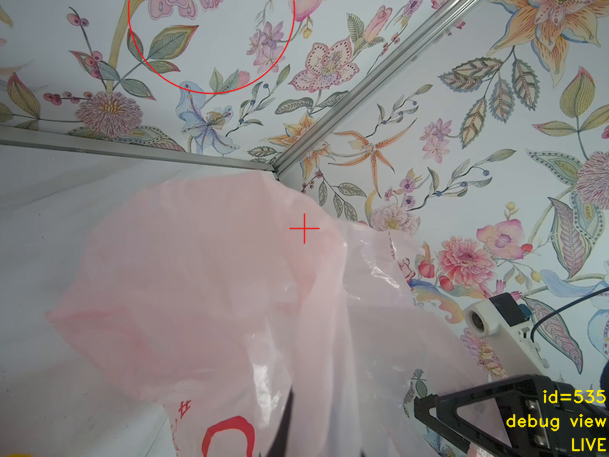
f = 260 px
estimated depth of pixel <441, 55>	587 mm
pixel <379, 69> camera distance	643 mm
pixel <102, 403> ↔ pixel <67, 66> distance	398 mm
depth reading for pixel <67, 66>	349 mm
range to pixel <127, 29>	345 mm
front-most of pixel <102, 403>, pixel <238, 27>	Pixel <102, 403>
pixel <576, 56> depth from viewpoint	469 mm
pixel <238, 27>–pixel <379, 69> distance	388 mm
